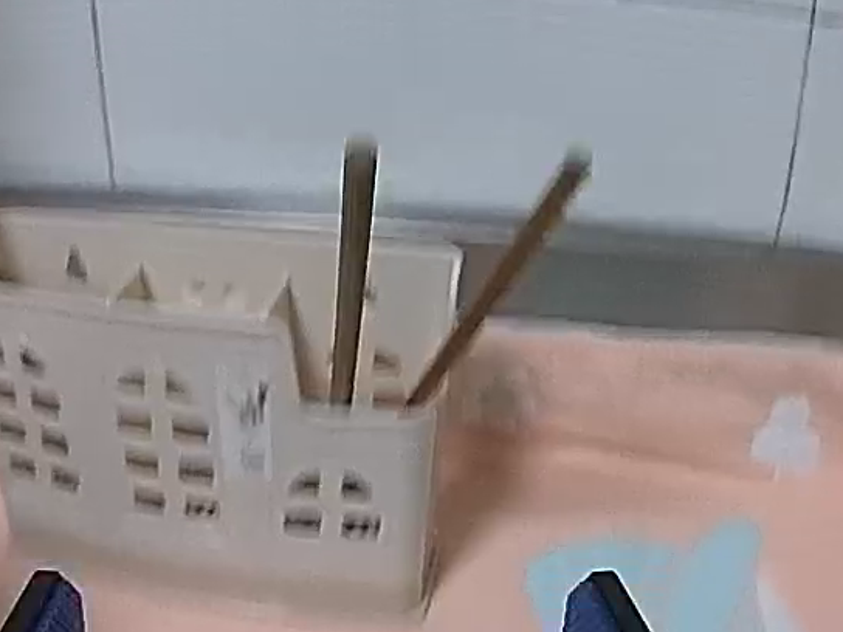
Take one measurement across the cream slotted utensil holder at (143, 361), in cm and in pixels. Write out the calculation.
Physical size ≈ 14.5 cm
Edge pixels: (166, 575), (202, 221)
Size in the image = sqrt((202 - 166)^2 + (575 - 221)^2) = 356 px
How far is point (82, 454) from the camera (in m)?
0.36
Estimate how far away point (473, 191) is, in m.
0.44
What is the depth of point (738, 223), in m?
0.41
